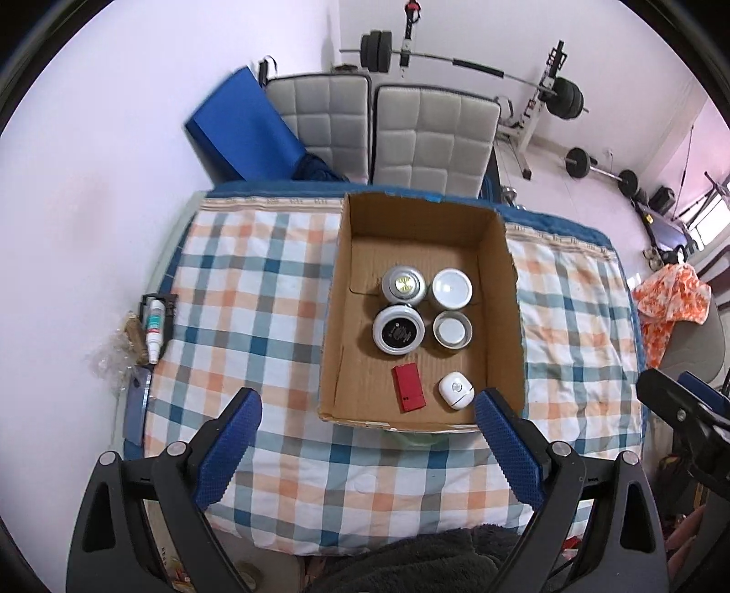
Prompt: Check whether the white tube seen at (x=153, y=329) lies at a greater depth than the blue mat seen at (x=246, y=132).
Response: Nope

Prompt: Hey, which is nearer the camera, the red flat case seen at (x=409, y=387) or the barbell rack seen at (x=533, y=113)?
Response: The red flat case

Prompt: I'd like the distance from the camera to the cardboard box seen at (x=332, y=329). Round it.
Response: ~38 cm

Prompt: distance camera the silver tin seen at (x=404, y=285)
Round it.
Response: ~44 cm

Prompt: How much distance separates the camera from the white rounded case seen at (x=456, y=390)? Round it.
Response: ~39 cm

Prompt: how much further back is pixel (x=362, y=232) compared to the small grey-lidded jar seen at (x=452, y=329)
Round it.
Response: ~8 cm

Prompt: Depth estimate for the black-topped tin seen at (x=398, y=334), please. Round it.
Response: ~41 cm

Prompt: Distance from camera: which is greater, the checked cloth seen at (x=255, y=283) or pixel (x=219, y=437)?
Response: The checked cloth seen at (x=255, y=283)

